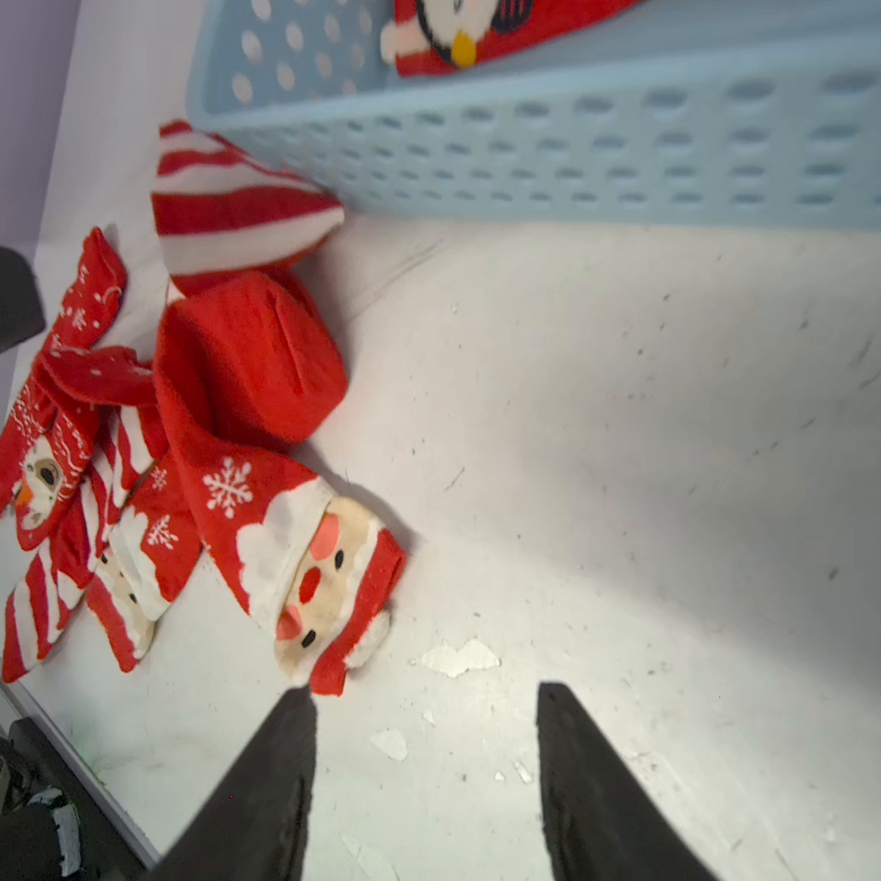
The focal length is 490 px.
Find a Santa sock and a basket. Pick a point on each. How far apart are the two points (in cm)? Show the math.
Santa sock: pixel (250, 380), depth ≈ 22.5 cm
Basket: pixel (877, 114), depth ≈ 9.1 cm
Gap across the image ≈ 16.6 cm
Depth gap = 22.5 - 9.1 = 13.4 cm
Total distance = √(gap across the image² + depth gap²) = √(16.6² + 13.4²) = 21.3 cm
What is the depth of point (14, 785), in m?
0.345
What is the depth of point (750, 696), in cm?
14.2
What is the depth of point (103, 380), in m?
0.267
